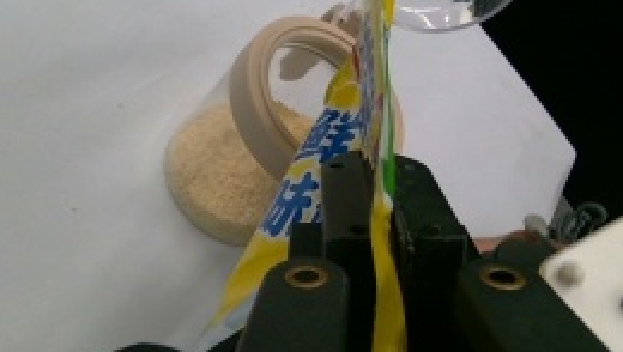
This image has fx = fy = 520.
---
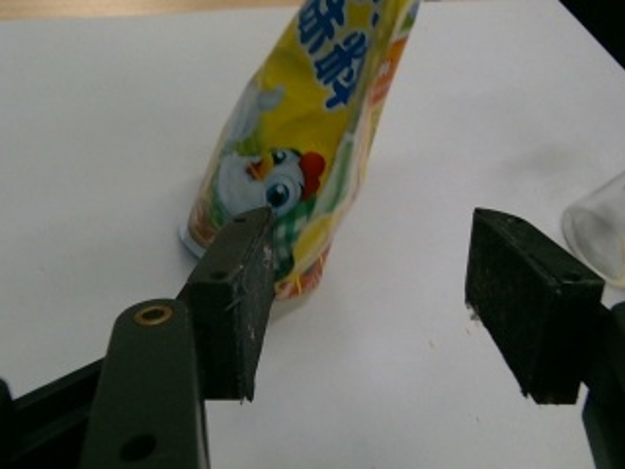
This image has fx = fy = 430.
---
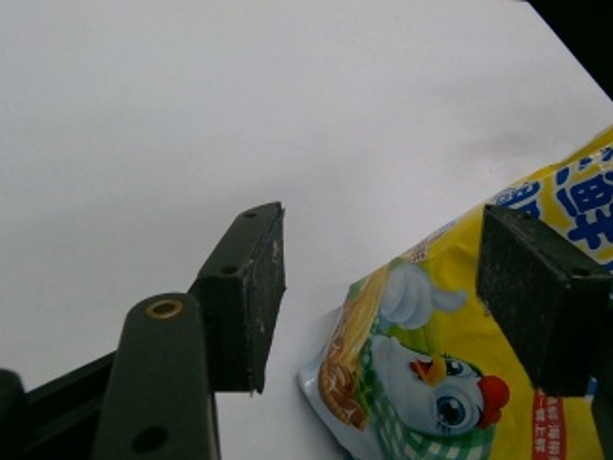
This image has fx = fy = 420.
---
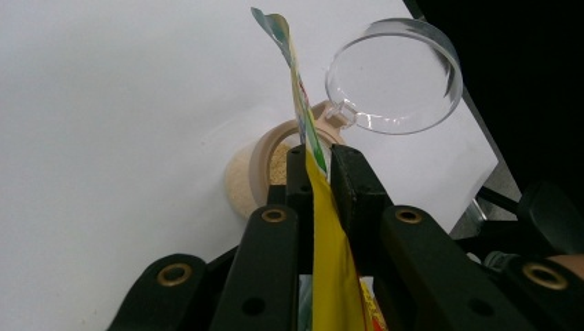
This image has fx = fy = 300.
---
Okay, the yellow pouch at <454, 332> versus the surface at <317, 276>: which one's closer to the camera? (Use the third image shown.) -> yellow pouch at <454, 332>
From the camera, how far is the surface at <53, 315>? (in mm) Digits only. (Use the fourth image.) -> 211
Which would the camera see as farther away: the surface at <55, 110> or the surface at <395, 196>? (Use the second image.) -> surface at <395, 196>
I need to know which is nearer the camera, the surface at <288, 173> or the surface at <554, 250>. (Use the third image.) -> surface at <554, 250>
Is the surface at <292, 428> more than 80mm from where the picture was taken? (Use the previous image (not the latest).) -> yes
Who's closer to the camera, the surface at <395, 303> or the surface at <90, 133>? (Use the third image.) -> surface at <395, 303>
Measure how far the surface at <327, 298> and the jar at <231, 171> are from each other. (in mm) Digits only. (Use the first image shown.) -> 188
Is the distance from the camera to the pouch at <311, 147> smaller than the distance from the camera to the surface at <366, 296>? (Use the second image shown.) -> yes
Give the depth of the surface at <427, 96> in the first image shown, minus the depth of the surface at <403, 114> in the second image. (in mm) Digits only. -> 77
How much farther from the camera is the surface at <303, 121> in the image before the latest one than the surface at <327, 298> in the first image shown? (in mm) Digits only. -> 222
